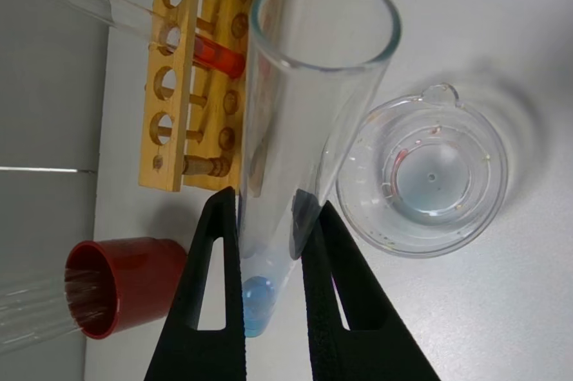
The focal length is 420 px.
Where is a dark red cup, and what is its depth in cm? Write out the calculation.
Location: (139, 262)
Edge pixels: (124, 239), (129, 327)
Apparent size = √((129 − 124)² + (327 − 239)²) = 88 px
Actual size ≈ 7.3 cm
Distance = focal length × actual size ÷ apparent size = 420 × 7.3 ÷ 88 = 34.8 cm
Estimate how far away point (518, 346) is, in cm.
23.3
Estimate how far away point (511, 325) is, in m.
0.235
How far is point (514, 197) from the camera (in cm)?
23.0
